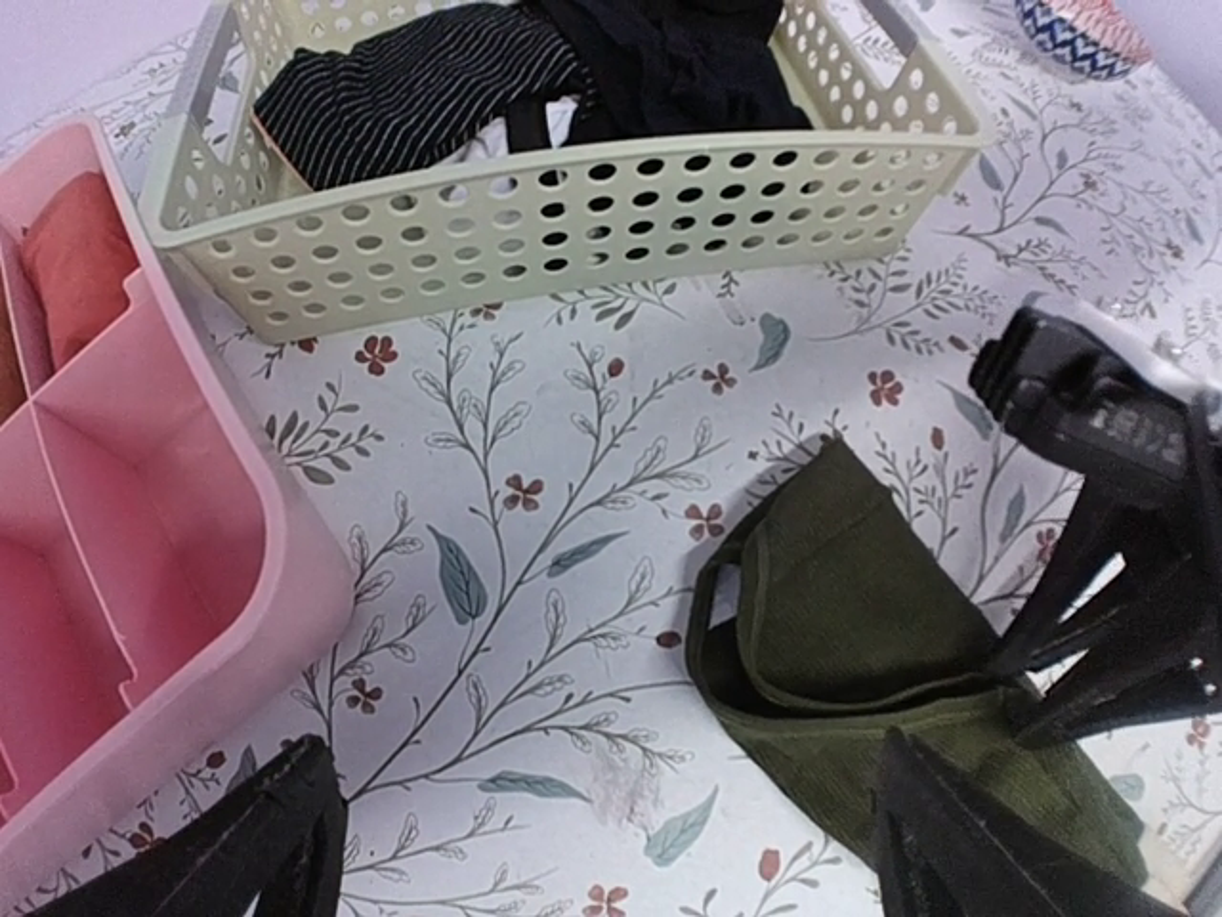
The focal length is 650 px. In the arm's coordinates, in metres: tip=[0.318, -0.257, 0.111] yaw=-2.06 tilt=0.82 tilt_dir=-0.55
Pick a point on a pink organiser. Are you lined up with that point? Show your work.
Pink organiser: pixel (176, 577)
Going straight down, the gripper lands at: (587, 737)
Error right in the image ≈ -0.143 m
Error up in the image ≈ 0.043 m
Image right, in the arm's axes = (cos(yaw), sin(yaw)) = (cos(-2.06), sin(-2.06)) = (-0.470, -0.883)
Image up, in the arm's axes = (-sin(yaw), cos(yaw)) = (0.883, -0.470)
Move = error right × image right + error up × image up = -0.143 × (-0.470, -0.883) + 0.043 × (0.883, -0.470) = (0.105, 0.106) m
Goal = tip + move = (0.318, -0.257) + (0.105, 0.106) = (0.423, -0.151) m
Length of the move = √(0.105² + 0.106²) = 0.149 m
Lined up (within 0.02 m)? 0.149 ≥ 0.02, so no
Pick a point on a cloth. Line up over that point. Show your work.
Cloth: pixel (384, 109)
Going straight down, the gripper lands at: (587, 737)
Error right in the image ≈ -0.086 m
Error up in the image ≈ 0.227 m
Image right, in the arm's axes = (cos(yaw), sin(yaw)) = (cos(-2.06), sin(-2.06)) = (-0.470, -0.883)
Image up, in the arm's axes = (-sin(yaw), cos(yaw)) = (0.883, -0.470)
Move = error right × image right + error up × image up = -0.086 × (-0.470, -0.883) + 0.227 × (0.883, -0.470) = (0.241, -0.031) m
Goal = tip + move = (0.318, -0.257) + (0.241, -0.031) = (0.559, -0.288) m
Length of the move = √(0.241² + (-0.031)²) = 0.243 m
Already lined up (within 0.02 m)? 0.243 ≥ 0.02, so no
